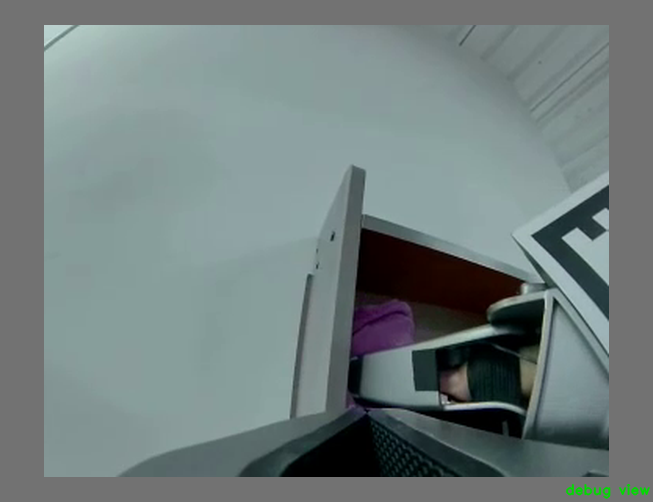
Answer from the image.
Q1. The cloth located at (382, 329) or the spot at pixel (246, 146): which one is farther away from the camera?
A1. spot at pixel (246, 146)

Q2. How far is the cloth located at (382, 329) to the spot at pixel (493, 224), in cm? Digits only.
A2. 40.9

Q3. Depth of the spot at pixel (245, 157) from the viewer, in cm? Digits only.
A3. 33.6

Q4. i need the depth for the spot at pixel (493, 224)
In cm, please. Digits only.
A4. 41.0

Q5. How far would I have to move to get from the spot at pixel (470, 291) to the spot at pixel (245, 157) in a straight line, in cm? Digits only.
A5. 34.7

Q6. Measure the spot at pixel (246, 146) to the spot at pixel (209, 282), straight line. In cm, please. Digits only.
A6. 20.8

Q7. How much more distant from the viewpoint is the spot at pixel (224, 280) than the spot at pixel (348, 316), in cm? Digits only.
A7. 13.1

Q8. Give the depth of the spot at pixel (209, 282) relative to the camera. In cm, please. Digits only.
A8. 25.8

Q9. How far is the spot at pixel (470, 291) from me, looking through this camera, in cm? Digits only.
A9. 23.3

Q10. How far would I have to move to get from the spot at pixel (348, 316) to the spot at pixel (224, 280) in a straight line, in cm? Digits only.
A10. 18.4

